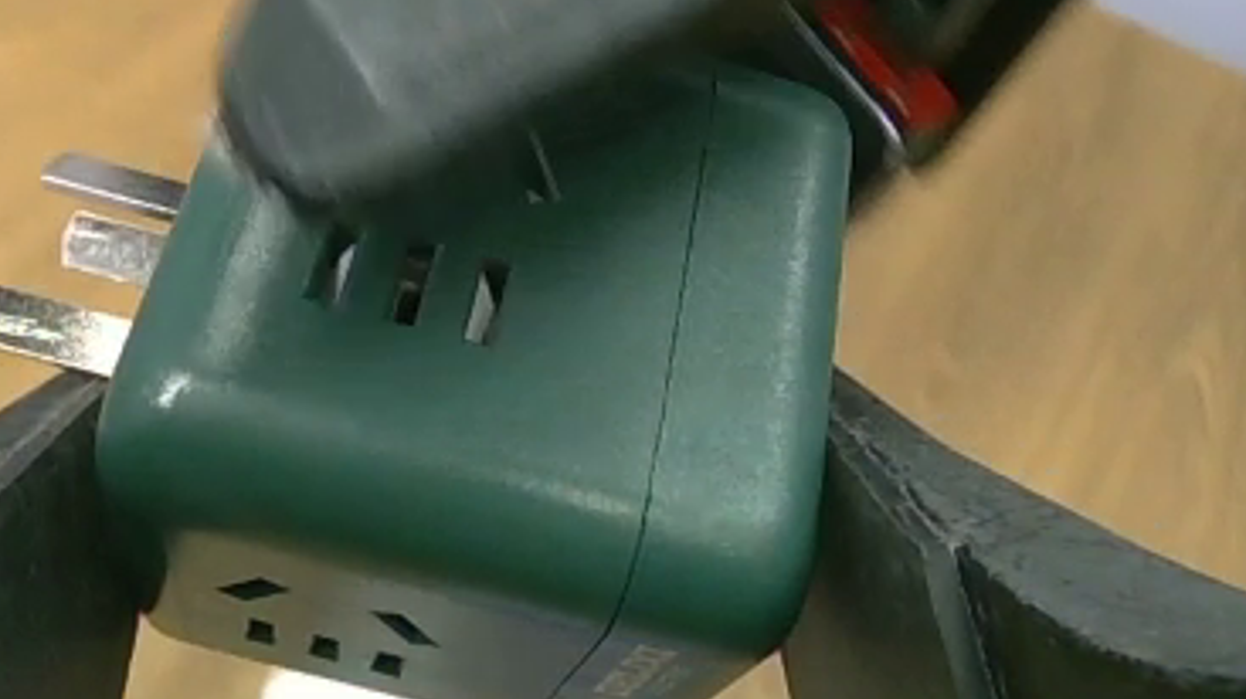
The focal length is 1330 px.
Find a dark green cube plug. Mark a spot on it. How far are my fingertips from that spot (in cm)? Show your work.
Where the fingertips would meet: at (460, 367), depth ≈ 14.9 cm
Dark green cube plug: at (483, 466), depth ≈ 10.1 cm
Ahead = object depth − fingertip depth = 10.1 − 14.9 = -4.8 cm
Right of the fingertips ≈ 0.4 cm
Down from the fingertips ≈ 0.2 cm
Total distance = √(ahead² + right² + down²) = √((-4.8)² + 0.4² + 0.2²) = 4.8 cm
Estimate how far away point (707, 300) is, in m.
0.111
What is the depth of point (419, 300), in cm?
10.9
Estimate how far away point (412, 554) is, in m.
0.102
